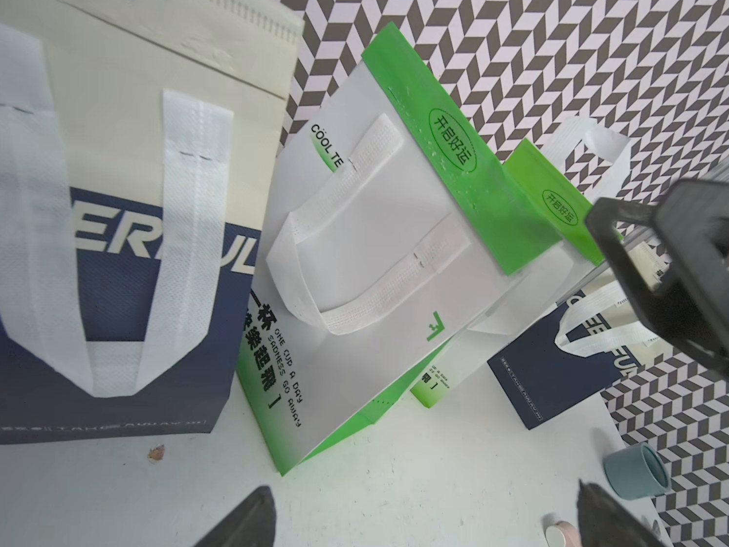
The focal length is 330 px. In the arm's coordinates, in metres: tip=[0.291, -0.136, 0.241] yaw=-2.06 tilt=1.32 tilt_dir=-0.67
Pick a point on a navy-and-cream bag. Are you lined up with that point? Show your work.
Navy-and-cream bag: at (81, 248)
Spot straight below the gripper: below the picture
Error right in the picture ~ -0.125 m
Error up in the picture ~ 0.082 m
Picture right, in the arm's axes = (cos(yaw), sin(yaw)) = (cos(-2.06), sin(-2.06)) = (-0.470, -0.883)
Picture up, in the arm's axes = (-sin(yaw), cos(yaw)) = (0.883, -0.470)
Move = error right * picture right + error up * picture up = -0.125 * (-0.470, -0.883) + 0.082 * (0.883, -0.470) = (0.131, 0.072) m
Goal = tip + move = (0.291, -0.136) + (0.131, 0.072) = (0.422, -0.064) m
Distance to move = sqrt(0.131**2 + 0.072**2) = 0.149 m
Lined up (within 0.02 m)? 0.149 >= 0.02, so no
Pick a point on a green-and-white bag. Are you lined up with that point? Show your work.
Green-and-white bag: at (371, 298)
Spot straight below the gripper: below the picture
Error right in the picture ~ 0.011 m
Error up in the picture ~ 0.141 m
Picture right, in the arm's axes = (cos(yaw), sin(yaw)) = (cos(-2.06), sin(-2.06)) = (-0.470, -0.883)
Picture up, in the arm's axes = (-sin(yaw), cos(yaw)) = (0.883, -0.470)
Move = error right * picture right + error up * picture up = 0.011 * (-0.470, -0.883) + 0.141 * (0.883, -0.470) = (0.119, -0.076) m
Goal = tip + move = (0.291, -0.136) + (0.119, -0.076) = (0.410, -0.212) m
Distance to move = sqrt(0.119**2 + (-0.076)**2) = 0.141 m
Lined up (within 0.02 m)? 0.141 >= 0.02, so no
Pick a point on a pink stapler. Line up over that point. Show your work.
Pink stapler: at (560, 546)
Spot straight below the gripper: below the picture
Error right in the picture ~ 0.371 m
Error up in the picture ~ 0.064 m
Picture right, in the arm's axes = (cos(yaw), sin(yaw)) = (cos(-2.06), sin(-2.06)) = (-0.470, -0.883)
Picture up, in the arm's axes = (-sin(yaw), cos(yaw)) = (0.883, -0.470)
Move = error right * picture right + error up * picture up = 0.371 * (-0.470, -0.883) + 0.064 * (0.883, -0.470) = (-0.118, -0.358) m
Goal = tip + move = (0.291, -0.136) + (-0.118, -0.358) = (0.173, -0.494) m
Distance to move = sqrt((-0.118)**2 + (-0.358)**2) = 0.377 m
Lined up to begin with (within 0.02 m)? 0.377 >= 0.02, so no
